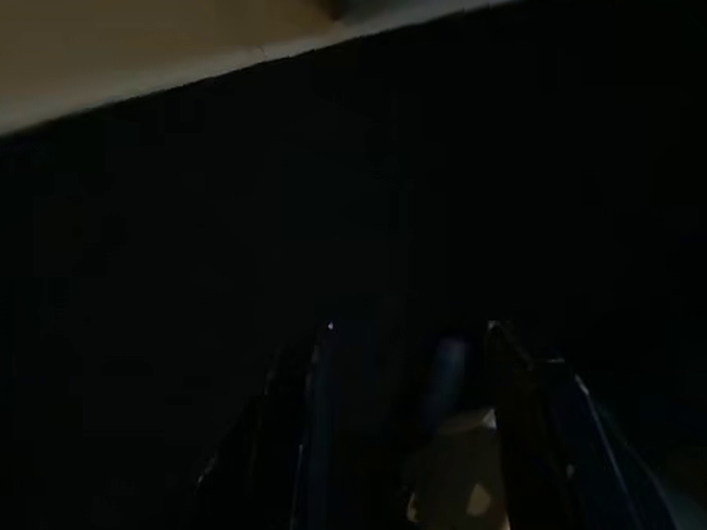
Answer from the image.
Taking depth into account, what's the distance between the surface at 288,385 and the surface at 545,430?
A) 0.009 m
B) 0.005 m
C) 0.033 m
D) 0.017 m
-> C) 0.033 m
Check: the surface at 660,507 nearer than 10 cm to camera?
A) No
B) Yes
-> B) Yes
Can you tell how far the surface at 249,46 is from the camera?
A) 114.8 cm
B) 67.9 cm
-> B) 67.9 cm
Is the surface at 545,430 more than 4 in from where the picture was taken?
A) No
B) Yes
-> A) No
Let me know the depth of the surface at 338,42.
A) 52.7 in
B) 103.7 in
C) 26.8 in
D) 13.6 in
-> C) 26.8 in
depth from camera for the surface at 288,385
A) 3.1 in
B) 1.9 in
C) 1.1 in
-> A) 3.1 in
